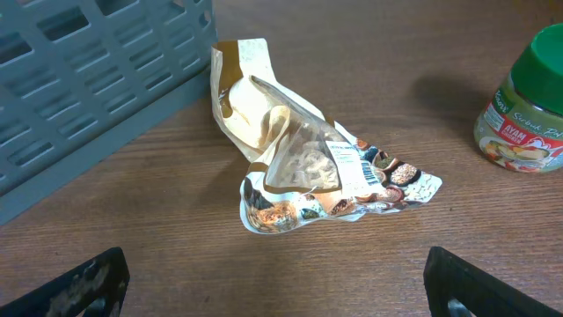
camera-nearest of the spot at [98, 173] and the spot at [171, 240]: spot at [171, 240]
camera depth of the spot at [40, 34] (cm): 17.0
distance to the spot at [54, 169] minus distance to the spot at [179, 266] (cm): 3.2
